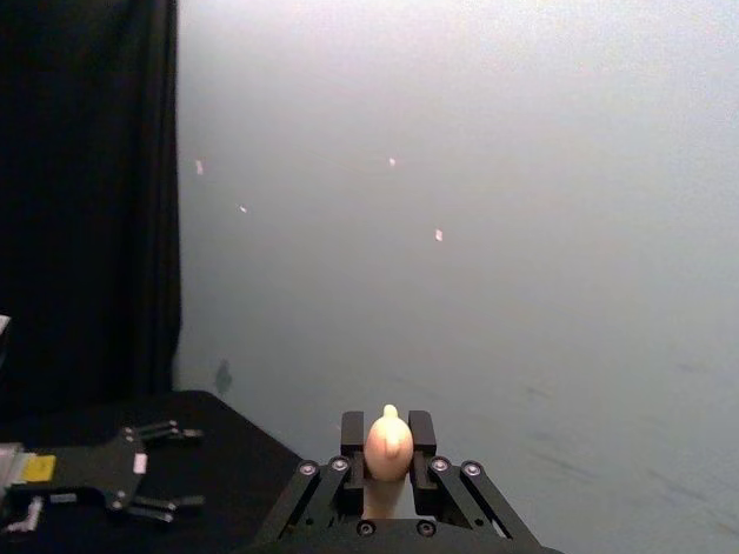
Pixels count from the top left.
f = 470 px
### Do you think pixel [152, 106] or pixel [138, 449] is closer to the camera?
It looks like pixel [138, 449] is nearer.

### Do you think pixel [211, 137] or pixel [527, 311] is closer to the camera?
It looks like pixel [527, 311] is nearer.

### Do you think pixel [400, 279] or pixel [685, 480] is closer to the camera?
It looks like pixel [685, 480] is nearer.

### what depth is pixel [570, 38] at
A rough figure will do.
Pixel [570, 38] sits about 41 centimetres away.

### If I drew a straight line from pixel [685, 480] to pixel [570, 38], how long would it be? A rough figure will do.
Around 38 centimetres.

